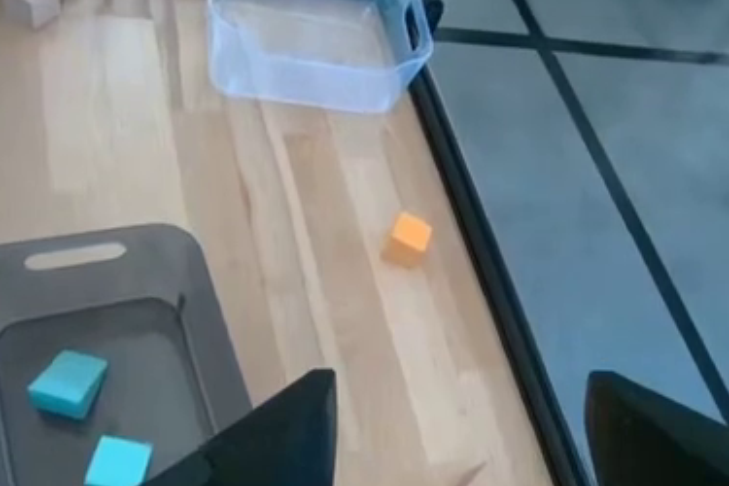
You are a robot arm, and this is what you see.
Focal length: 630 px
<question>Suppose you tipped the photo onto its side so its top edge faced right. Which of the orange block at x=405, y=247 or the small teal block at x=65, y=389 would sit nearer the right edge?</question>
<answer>The orange block</answer>
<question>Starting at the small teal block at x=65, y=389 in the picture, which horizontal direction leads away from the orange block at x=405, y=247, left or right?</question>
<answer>Left</answer>
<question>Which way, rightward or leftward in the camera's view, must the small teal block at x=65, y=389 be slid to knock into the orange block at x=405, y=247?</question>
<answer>Rightward</answer>
